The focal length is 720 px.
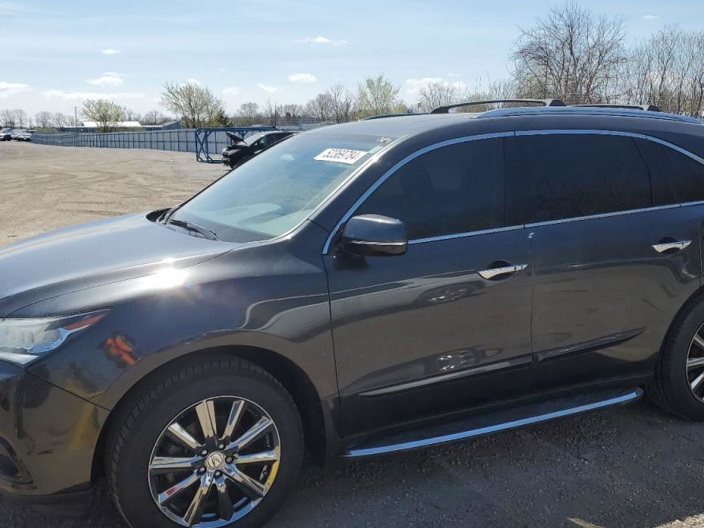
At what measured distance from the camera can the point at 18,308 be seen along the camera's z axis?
2919 millimetres

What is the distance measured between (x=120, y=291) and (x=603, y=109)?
297 cm

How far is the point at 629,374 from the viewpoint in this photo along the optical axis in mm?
4077

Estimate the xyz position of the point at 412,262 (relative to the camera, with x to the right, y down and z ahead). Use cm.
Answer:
(28, -1, 336)

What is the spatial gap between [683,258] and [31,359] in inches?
134

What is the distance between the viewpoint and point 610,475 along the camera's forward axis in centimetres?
372

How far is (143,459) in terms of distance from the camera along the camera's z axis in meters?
2.87

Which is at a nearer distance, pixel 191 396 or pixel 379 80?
pixel 191 396

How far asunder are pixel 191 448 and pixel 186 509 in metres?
0.28

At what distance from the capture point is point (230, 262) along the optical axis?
3.13 m

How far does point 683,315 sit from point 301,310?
94.3 inches

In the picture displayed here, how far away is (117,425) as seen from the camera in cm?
287

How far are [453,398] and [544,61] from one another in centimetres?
3614

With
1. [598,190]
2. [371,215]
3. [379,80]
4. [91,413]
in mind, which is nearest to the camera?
[91,413]

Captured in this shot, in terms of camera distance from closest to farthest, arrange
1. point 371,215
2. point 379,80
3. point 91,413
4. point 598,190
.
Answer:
point 91,413
point 371,215
point 598,190
point 379,80

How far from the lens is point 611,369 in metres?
4.00

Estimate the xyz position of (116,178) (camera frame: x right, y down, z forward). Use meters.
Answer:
(-7.94, -2.88, 24.34)

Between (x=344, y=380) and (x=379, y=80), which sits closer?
(x=344, y=380)

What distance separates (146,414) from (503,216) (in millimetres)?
1970

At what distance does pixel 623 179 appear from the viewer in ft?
13.3

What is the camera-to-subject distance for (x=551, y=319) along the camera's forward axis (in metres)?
3.72

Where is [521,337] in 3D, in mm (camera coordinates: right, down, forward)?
(861, 374, 3643)
